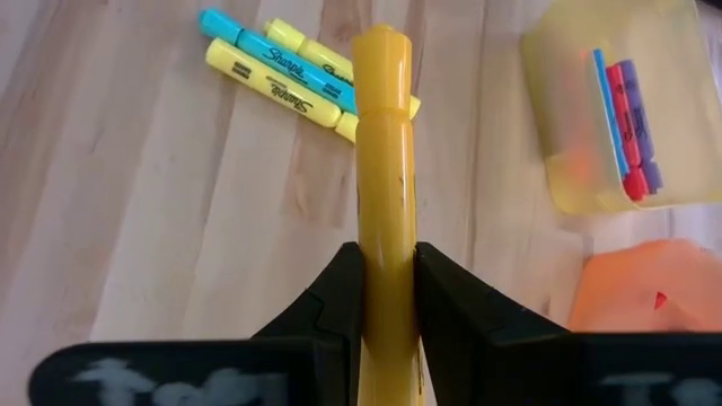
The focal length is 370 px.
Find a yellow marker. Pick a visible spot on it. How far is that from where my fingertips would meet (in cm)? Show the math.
Where the fingertips would meet: at (394, 265), depth ~ 10.9 cm
Yellow marker: at (385, 169), depth ~ 9.6 cm
Ahead = object depth - fingertip depth = 9.6 - 10.9 = -1.3 cm
Right of the fingertips ~ -0.4 cm
Down from the fingertips ~ -2.7 cm
Total distance = sqrt(ahead**2 + right**2 + down**2) = sqrt((-1.3)**2 + (-0.4)**2 + (-2.7)**2) = 3.0 cm
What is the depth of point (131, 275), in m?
0.21
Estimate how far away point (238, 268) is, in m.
0.23
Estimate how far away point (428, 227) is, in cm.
27.3
